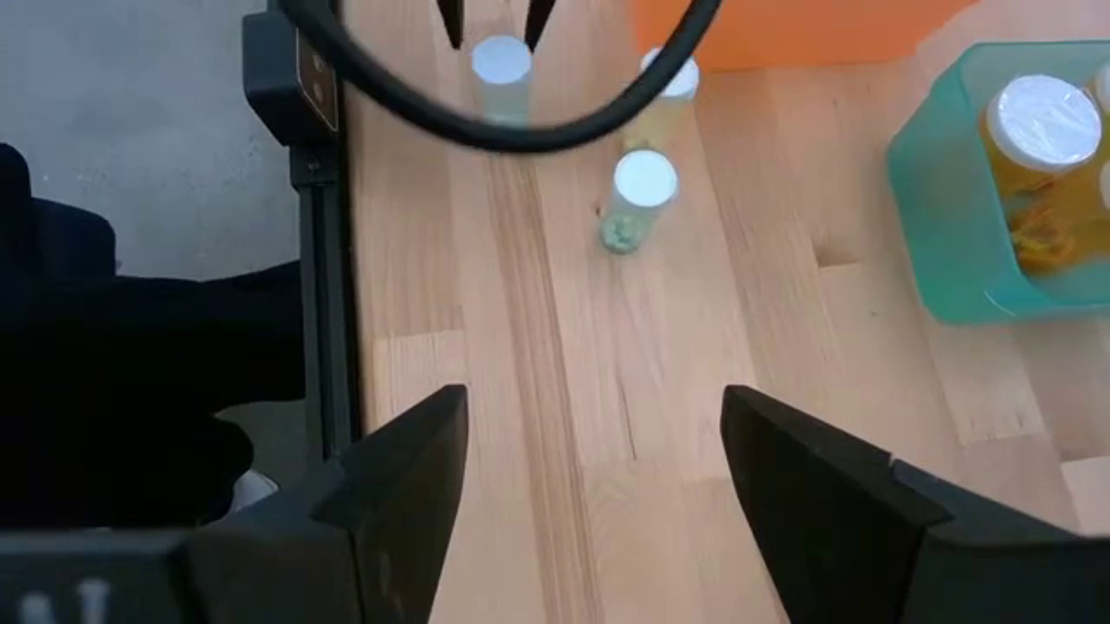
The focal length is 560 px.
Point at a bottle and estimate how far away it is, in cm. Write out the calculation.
Pixel: (646, 175)
Opposite edges: (611, 196), (661, 209)
Apparent size = sqrt((661 - 611)**2 + (209 - 196)**2) = 52 px
Physical size ~ 2.2 cm
Depth = focal length * physical size / apparent size = 560 * 2.2 / 52 = 23.7 cm
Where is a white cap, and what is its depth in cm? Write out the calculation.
Pixel: (498, 58)
Opposite edges: (472, 59), (531, 59)
Apparent size = 531 - 472 = 59 px
Physical size ~ 2.7 cm
Depth = focal length * physical size / apparent size = 560 * 2.7 / 59 = 25.6 cm
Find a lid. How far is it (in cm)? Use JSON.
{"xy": [1043, 113], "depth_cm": 24.8}
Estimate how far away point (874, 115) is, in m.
0.325
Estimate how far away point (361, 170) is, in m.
0.305
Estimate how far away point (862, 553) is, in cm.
6.8
